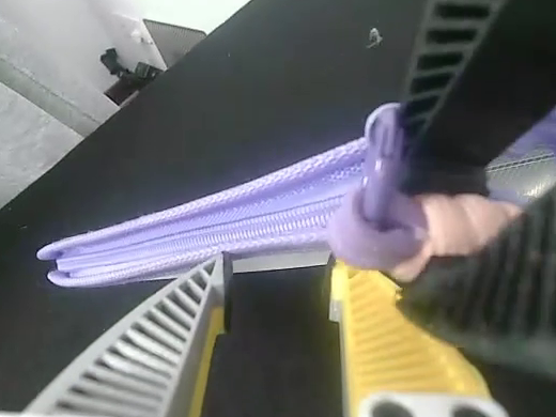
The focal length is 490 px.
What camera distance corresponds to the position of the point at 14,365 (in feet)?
1.084

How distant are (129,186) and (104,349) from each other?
32.5 centimetres

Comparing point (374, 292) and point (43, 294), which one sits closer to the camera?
point (374, 292)

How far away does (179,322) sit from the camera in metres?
0.103

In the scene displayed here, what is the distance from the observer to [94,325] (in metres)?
0.325

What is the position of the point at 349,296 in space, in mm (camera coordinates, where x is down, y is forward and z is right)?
(20, 110, 16)

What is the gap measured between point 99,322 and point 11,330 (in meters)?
0.076

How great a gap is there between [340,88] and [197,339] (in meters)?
0.321

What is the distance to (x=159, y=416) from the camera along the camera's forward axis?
79mm

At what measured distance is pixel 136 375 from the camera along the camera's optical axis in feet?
0.285

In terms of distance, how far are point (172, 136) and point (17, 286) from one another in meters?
0.168

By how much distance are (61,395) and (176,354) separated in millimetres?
20

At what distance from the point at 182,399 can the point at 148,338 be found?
14mm

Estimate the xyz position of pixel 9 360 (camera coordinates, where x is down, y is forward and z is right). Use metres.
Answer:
(0.102, 0.334, -0.181)

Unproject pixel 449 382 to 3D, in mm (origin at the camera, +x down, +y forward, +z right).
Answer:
(30, 85, 29)

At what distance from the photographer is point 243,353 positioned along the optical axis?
280mm

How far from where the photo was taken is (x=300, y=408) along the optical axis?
0.252 metres

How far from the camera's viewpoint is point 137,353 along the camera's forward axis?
0.091 meters

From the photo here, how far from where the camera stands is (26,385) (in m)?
0.317
